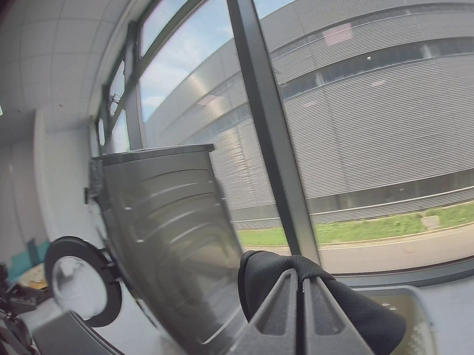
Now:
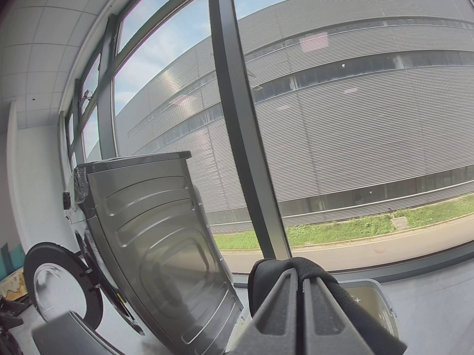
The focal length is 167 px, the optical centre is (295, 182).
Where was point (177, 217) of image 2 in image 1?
[201, 212]
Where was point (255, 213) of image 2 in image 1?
[283, 209]
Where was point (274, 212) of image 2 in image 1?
[302, 209]
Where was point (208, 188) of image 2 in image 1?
[235, 183]
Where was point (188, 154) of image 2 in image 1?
[212, 147]
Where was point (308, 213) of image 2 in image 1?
[336, 210]
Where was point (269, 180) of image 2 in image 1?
[299, 173]
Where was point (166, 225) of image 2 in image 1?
[188, 219]
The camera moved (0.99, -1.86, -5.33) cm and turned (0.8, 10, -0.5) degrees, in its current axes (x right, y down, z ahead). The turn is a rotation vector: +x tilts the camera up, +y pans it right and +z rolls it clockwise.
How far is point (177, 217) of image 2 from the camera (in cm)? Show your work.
Same point in image 1: (201, 212)
Lens distortion: too large to triangulate
Depth ≈ 47.5 cm
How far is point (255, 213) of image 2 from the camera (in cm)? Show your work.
Same point in image 1: (283, 209)
Lens distortion: small
Corrected for the turn = (283, 209) rotated by (-0.8, -10, 0.5) degrees = (253, 212)
Shift in x = 253 - 255 = -2 px, too small to triangulate
Depth ≈ 69.9 cm
